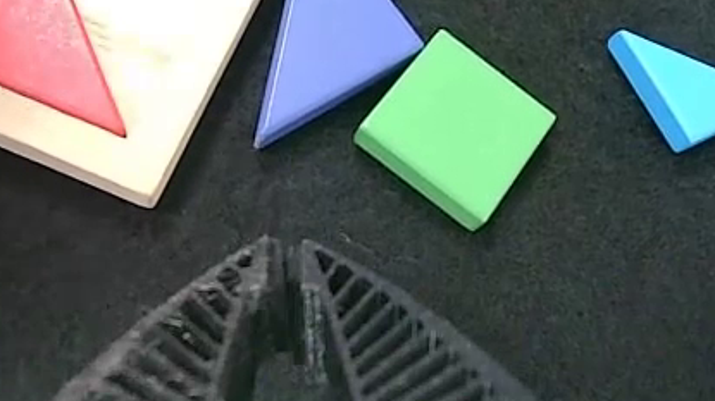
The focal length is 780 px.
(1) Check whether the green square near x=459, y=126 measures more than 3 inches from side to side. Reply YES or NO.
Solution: NO
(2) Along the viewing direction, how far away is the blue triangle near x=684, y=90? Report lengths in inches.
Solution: 7.8 inches
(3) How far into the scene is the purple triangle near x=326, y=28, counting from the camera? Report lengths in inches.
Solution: 7.2 inches
